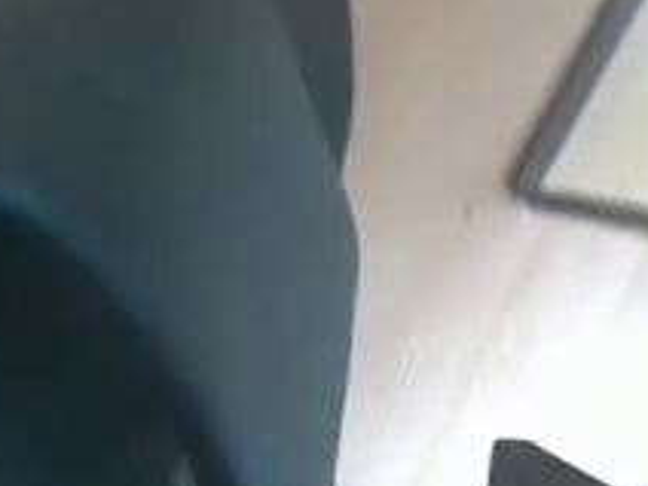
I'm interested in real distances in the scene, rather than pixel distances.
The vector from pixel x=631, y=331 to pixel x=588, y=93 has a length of 7.8 cm.
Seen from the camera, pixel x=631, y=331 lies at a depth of 31.3 cm.
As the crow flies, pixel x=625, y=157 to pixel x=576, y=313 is 4.7 cm.
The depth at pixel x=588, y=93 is 28.3 cm.
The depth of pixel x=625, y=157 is 29.8 cm.
